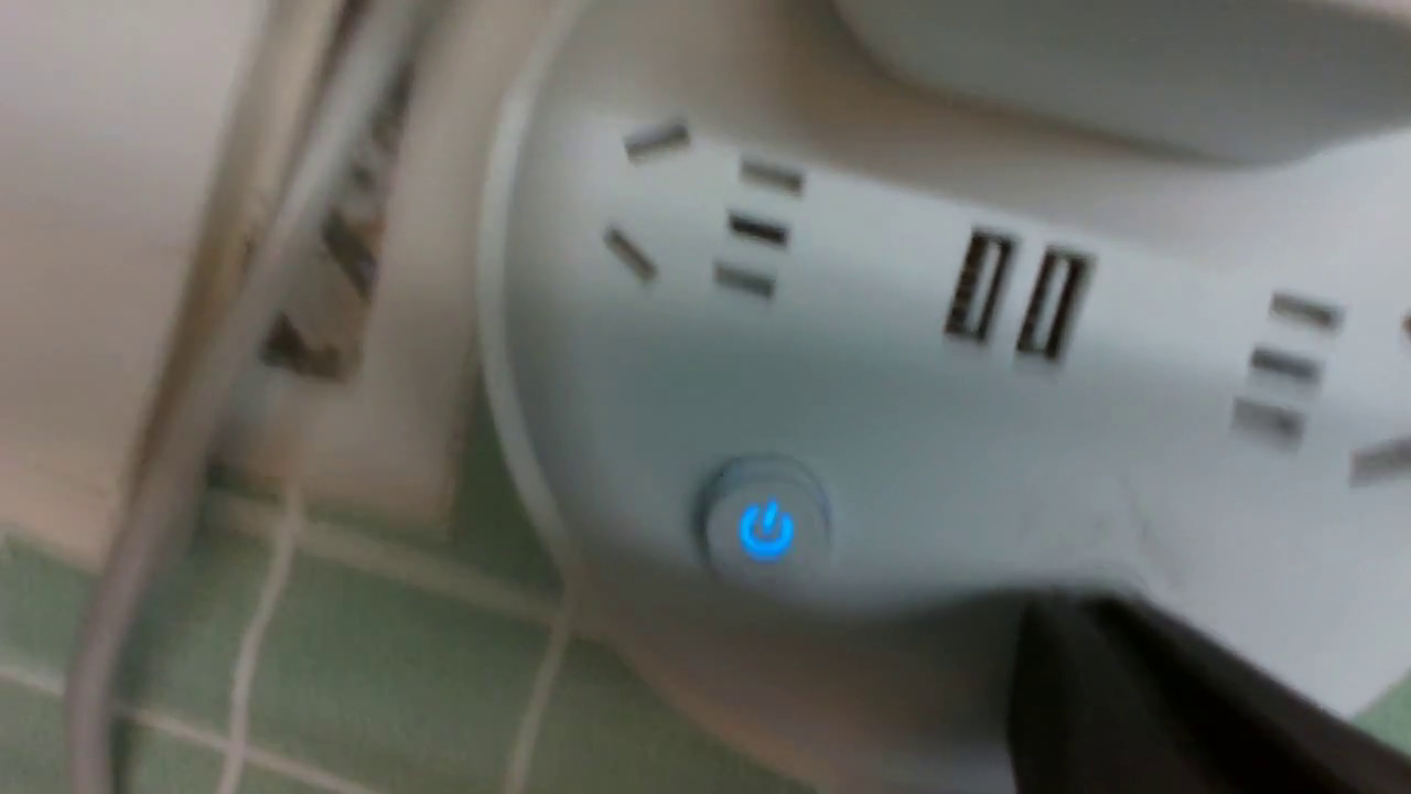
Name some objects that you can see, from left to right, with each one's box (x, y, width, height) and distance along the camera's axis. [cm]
1. gray cable: [65, 0, 375, 794], 12.8 cm
2. white power strip: [480, 0, 931, 791], 12.1 cm

